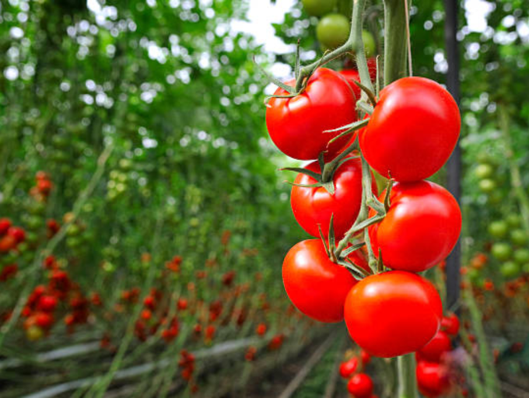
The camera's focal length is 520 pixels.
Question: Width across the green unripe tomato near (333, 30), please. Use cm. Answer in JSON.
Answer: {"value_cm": 4.1}

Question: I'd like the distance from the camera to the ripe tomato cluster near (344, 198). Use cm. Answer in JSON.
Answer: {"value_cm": 39.0}

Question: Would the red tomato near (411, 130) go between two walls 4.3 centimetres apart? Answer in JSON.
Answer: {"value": false}

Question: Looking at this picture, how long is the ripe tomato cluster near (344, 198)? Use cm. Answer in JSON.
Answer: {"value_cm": 19.2}

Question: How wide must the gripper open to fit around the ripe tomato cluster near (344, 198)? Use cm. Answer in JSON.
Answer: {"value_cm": 11.0}

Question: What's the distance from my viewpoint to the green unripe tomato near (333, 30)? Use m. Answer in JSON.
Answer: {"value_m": 0.570}

